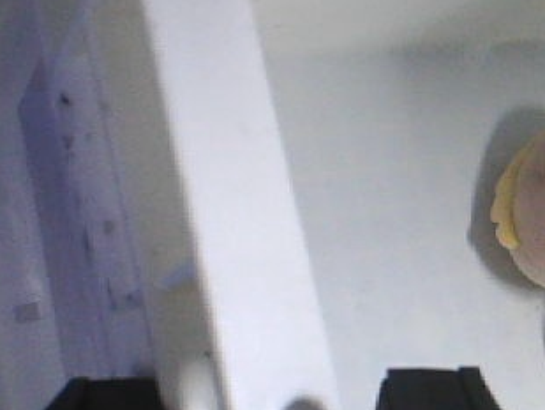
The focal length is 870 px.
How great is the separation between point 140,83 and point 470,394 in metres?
0.052

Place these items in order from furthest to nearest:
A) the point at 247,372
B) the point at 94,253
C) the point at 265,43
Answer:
the point at 265,43 > the point at 94,253 > the point at 247,372

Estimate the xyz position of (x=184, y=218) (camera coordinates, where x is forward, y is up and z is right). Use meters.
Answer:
(0.093, -0.001, -0.009)

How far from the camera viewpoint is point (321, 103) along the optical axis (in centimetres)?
37.1

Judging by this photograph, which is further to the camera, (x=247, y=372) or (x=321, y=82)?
(x=321, y=82)

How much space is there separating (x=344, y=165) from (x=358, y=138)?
0.045ft

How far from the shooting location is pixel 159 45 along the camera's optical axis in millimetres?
96

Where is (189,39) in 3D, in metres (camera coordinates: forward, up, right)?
(0.097, 0.018, -0.009)

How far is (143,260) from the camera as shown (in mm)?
106

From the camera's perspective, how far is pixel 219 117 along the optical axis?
96 mm

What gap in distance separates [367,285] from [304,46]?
0.333 feet

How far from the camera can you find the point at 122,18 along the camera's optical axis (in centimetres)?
10.5

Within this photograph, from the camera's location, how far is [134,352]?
0.111 m

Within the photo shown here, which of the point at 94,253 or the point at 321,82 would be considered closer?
the point at 94,253

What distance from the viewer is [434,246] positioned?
378 mm

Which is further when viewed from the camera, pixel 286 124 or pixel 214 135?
pixel 286 124

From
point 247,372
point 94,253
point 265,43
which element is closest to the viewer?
point 247,372

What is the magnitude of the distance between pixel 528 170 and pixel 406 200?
53mm

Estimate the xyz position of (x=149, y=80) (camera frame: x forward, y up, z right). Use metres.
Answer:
(0.099, 0.014, -0.014)

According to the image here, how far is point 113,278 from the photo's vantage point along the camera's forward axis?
0.118m

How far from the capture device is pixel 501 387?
0.374m

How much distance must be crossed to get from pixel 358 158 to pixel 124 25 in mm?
275

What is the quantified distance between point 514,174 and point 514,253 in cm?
3.7
